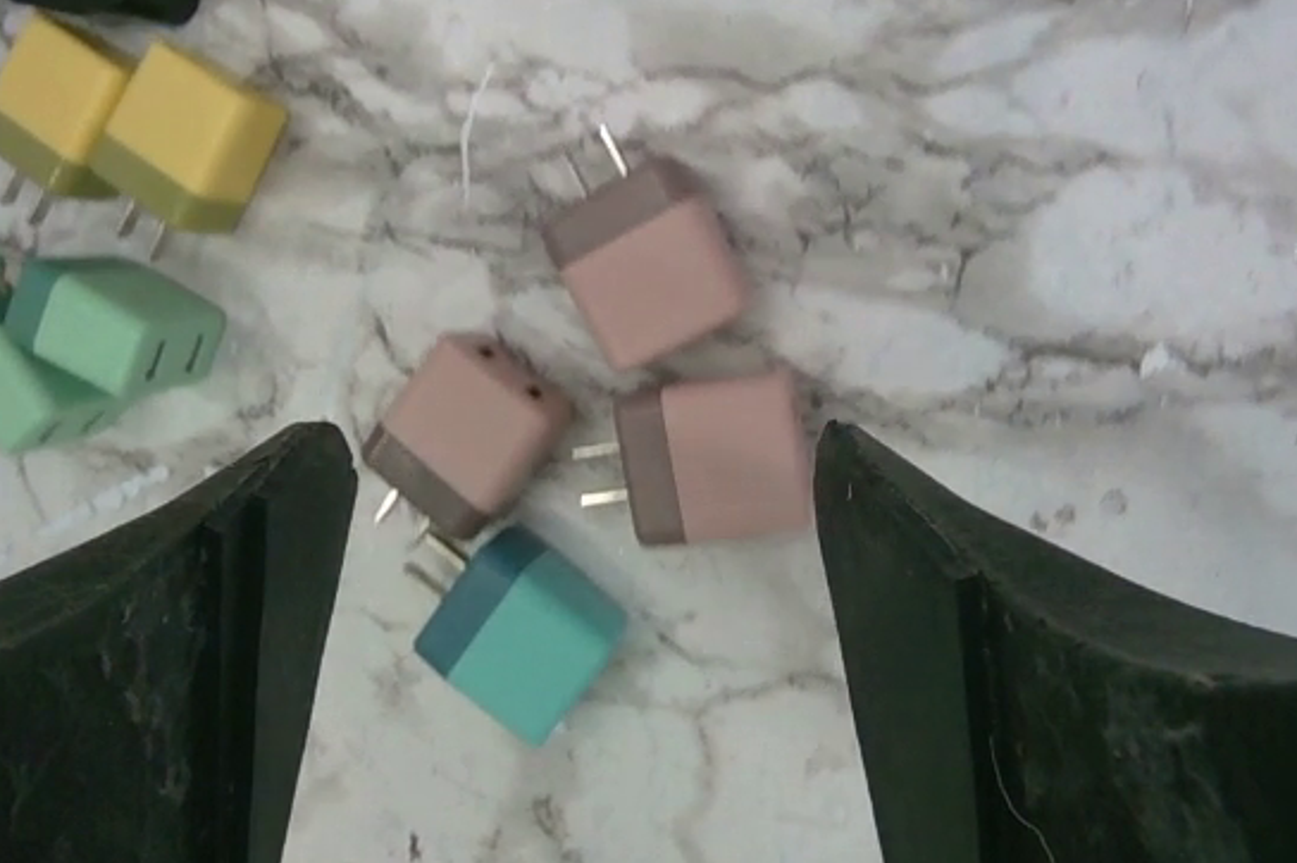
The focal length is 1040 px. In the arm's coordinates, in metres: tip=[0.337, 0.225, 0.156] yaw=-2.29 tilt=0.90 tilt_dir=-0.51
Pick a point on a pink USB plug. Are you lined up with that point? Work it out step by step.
Pink USB plug: pixel (709, 435)
Where the gripper would land if it went straight down: (714, 387)
Offset right in the image ≈ -0.002 m
Offset up in the image ≈ -0.012 m
Image right, in the arm's axes = (cos(yaw), sin(yaw)) = (cos(-2.29), sin(-2.29)) = (-0.659, -0.752)
Image up, in the arm's axes = (-sin(yaw), cos(yaw)) = (0.752, -0.659)
Move = offset right * image right + offset up * image up = -0.002 * (-0.659, -0.752) + (-0.012) * (0.752, -0.659) = (-0.008, 0.009) m
Goal = tip + move = (0.337, 0.225) + (-0.008, 0.009) = (0.329, 0.234) m
Length of the move = sqrt((-0.008)^2 + 0.009^2) = 0.012 m
Lined up (within 0.02 m)? 0.012 < 0.02, so yes
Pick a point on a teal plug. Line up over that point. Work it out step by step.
Teal plug: pixel (520, 637)
Where the gripper would land if it went straight down: (714, 387)
Offset right in the image ≈ -0.053 m
Offset up in the image ≈ -0.067 m
Image right, in the arm's axes = (cos(yaw), sin(yaw)) = (cos(-2.29), sin(-2.29)) = (-0.659, -0.752)
Image up, in the arm's axes = (-sin(yaw), cos(yaw)) = (0.752, -0.659)
Move = offset right * image right + offset up * image up = -0.053 * (-0.659, -0.752) + (-0.067) * (0.752, -0.659) = (-0.015, 0.084) m
Goal = tip + move = (0.337, 0.225) + (-0.015, 0.084) = (0.322, 0.309) m
Length of the move = sqrt((-0.015)^2 + 0.084^2) = 0.085 m
Lined up before the move (within 0.02 m)? 0.085 >= 0.02, so no
